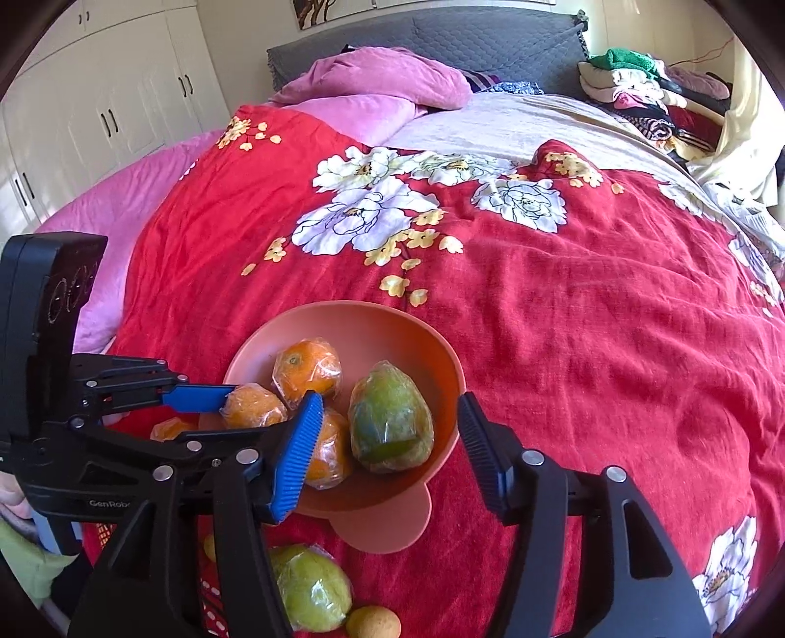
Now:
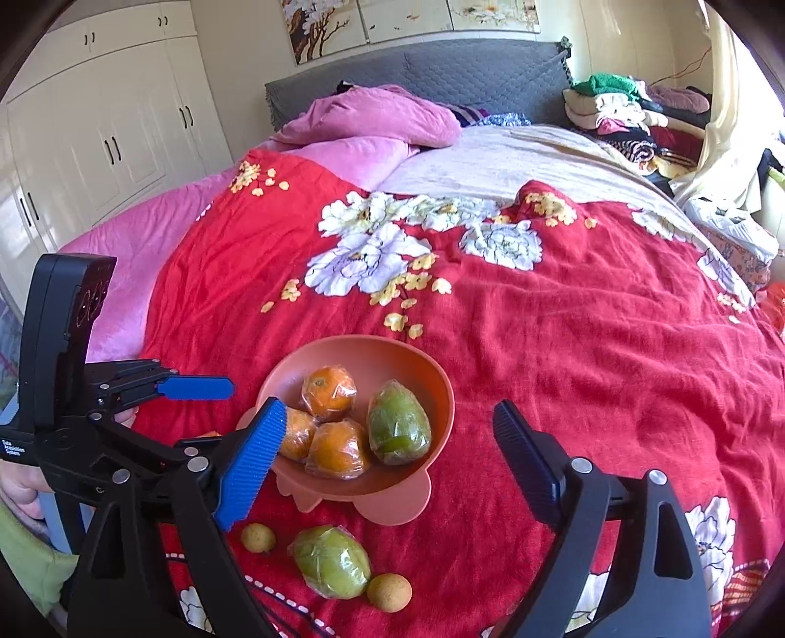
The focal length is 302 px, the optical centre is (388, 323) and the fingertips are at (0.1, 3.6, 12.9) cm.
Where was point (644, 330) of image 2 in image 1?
[686, 312]
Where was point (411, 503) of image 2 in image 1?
[403, 528]
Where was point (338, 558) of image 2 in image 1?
[308, 592]
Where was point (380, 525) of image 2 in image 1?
[365, 547]
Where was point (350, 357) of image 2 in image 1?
[337, 327]
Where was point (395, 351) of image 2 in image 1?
[392, 321]
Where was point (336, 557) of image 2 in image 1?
[307, 590]
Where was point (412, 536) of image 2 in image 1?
[404, 563]
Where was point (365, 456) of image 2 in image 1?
[346, 460]
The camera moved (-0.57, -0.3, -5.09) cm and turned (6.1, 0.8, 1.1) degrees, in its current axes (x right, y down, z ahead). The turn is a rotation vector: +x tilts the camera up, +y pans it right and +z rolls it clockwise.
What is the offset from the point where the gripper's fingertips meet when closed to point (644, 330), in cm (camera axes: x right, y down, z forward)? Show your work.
Match in image 1: (686, 312)
Lens distortion: too large to triangulate
Estimated depth: about 19.4 cm
Right of the camera: about 22.6 cm
Down from the camera: about 0.6 cm
Offset = (right, down, depth) - fingertips = (22.6, 0.6, 19.4) - (0.1, 3.6, 12.9) = (22.5, -3.0, 6.5) cm
If I closed now, would that point be between the fingertips? no
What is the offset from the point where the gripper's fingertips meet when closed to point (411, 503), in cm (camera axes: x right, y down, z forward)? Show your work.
Match in image 1: (403, 528)
Lens distortion: large, but it has little effect on this depth
With the camera's turn undone = (403, 528) rotated by (-6.1, -0.8, -1.1) degrees = (404, 578)
Shift in y = 578 - 503 = 75 px
Pixels from centre = 578 - 323 = 255 px
Depth = (focal length * move down - pixels from centre * move ahead) / shift = (302 * (-0.3) - 255 * (-5.09)) / 75 = (-90.6 - (-1297.95)) / 75 = 1207.35 / 75 = 16.1 cm
Right of the camera: about 1.4 cm
Down from the camera: about 11.1 cm
Offset = (right, down, depth) - fingertips = (1.4, 11.1, 16.1) - (0.1, 3.6, 12.9) = (1.3, 7.5, 3.2) cm
If I closed now, would that point be between the fingertips? no
